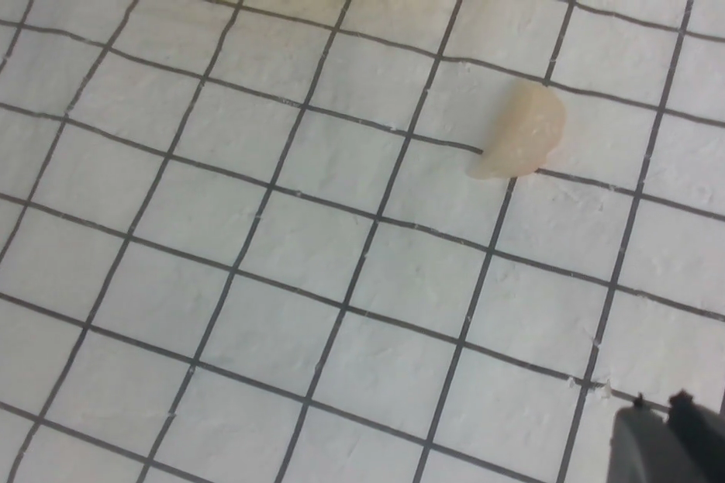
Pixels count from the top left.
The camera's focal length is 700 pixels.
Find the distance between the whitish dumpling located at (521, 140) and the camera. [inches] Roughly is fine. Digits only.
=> 11
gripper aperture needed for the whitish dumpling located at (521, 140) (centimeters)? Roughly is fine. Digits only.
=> 3
